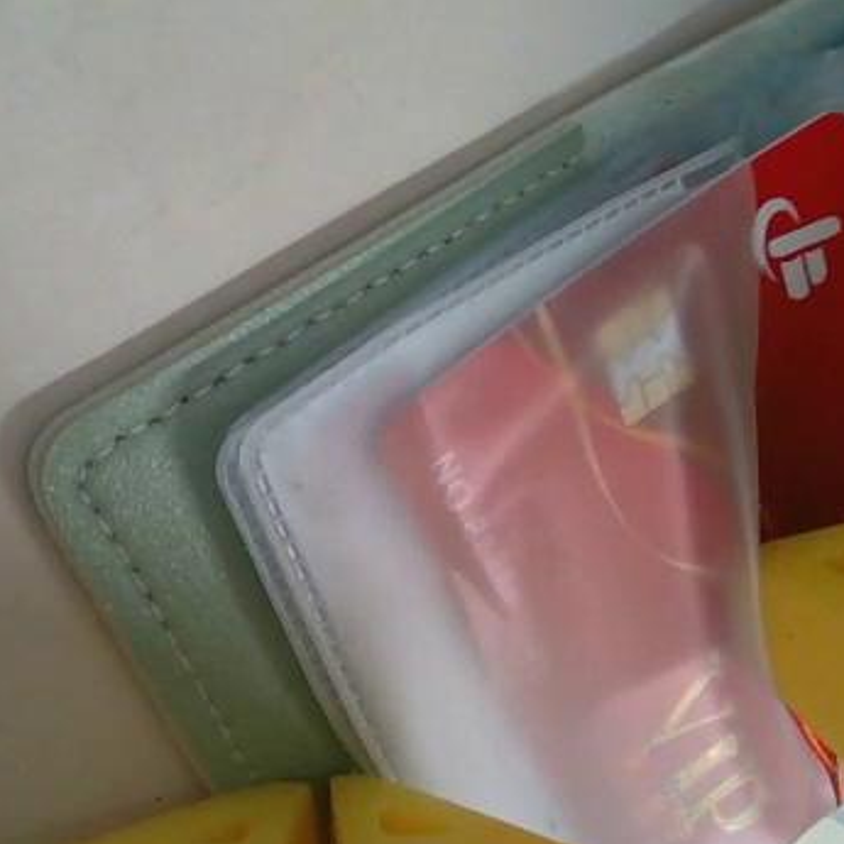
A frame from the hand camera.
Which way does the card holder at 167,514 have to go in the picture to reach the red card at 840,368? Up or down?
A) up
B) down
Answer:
A
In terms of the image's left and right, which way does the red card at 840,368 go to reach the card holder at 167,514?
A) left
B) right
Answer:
A
